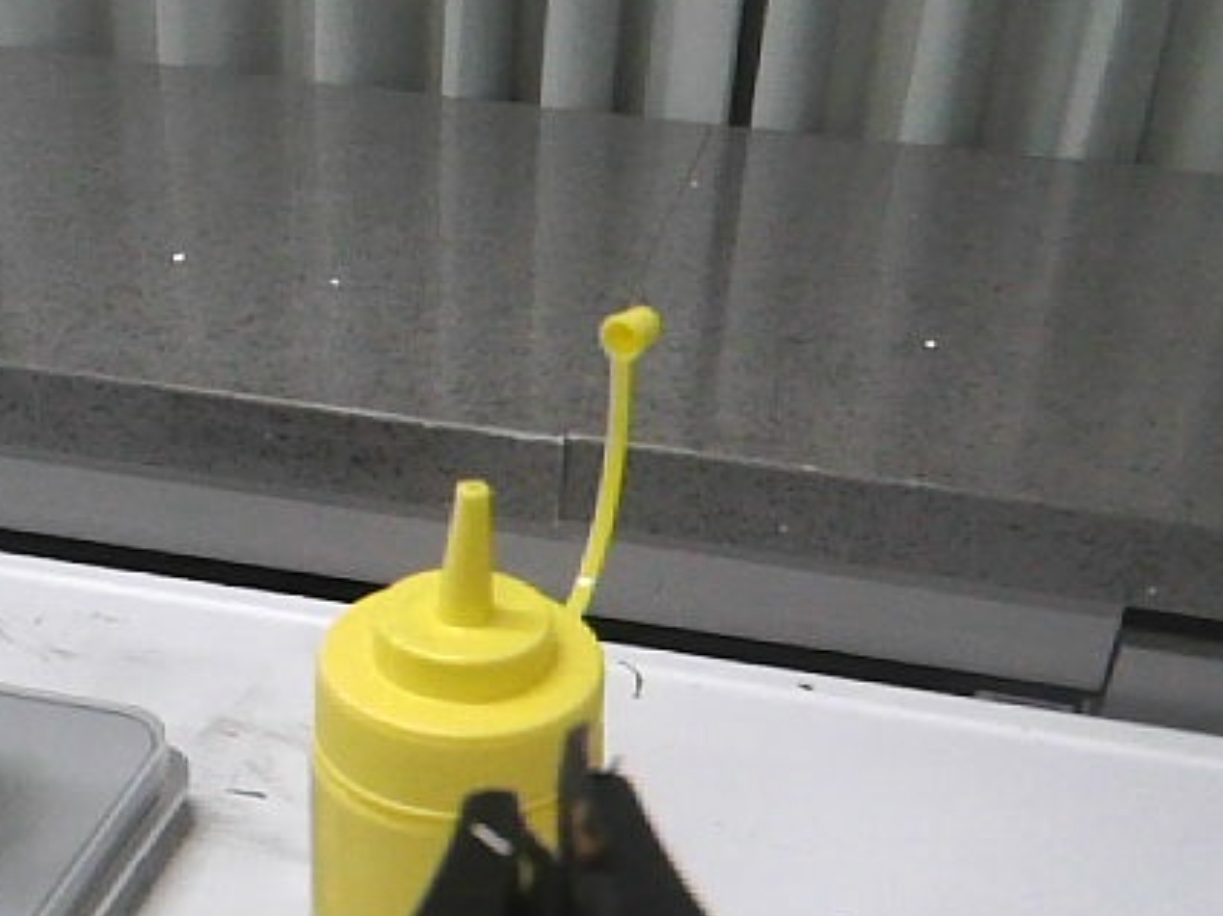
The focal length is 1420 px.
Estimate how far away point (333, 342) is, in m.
0.643
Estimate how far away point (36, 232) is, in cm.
75.5
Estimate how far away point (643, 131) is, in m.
1.049
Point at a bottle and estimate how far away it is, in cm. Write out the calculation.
Position in the image: (461, 680)
Opposite edges: (323, 649), (603, 688)
Size in the image = sqrt((603 - 323)**2 + (688 - 649)**2) = 283 px
True size ~ 5.9 cm
Distance = focal length * true size / size in the image = 1420 * 5.9 / 283 = 29.6 cm
